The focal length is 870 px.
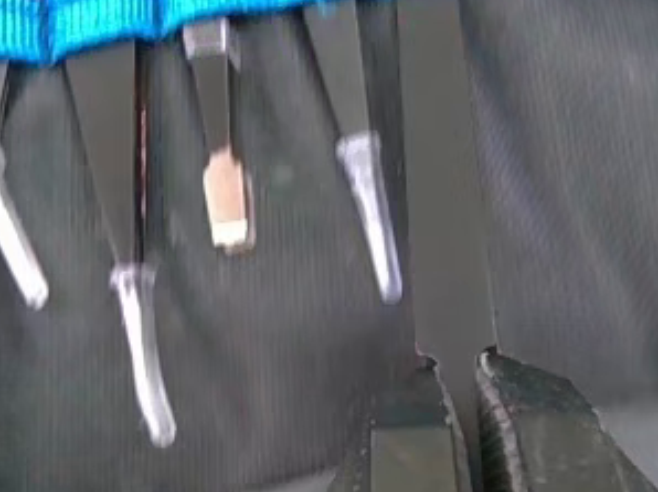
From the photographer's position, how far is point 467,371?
10.7 cm

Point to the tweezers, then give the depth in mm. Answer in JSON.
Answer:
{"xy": [436, 140], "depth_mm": 124}

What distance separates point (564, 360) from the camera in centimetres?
11.8

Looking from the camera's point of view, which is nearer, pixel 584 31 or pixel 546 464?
pixel 546 464

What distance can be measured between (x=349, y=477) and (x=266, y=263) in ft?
0.19

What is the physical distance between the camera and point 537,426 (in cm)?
7.5

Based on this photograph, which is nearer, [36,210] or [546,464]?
[546,464]

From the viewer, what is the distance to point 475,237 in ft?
0.39

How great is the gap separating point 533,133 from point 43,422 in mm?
81

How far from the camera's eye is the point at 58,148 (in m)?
0.13

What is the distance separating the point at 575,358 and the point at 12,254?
0.268 feet

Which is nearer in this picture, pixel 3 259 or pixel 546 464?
pixel 546 464

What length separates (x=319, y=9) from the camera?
0.13 meters

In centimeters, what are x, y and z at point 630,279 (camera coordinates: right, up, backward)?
(4.3, -0.5, -12.1)

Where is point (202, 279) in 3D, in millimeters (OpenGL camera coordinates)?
(-18, -5, -127)

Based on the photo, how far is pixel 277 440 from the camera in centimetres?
12.1

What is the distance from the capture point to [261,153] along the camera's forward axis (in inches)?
5.14
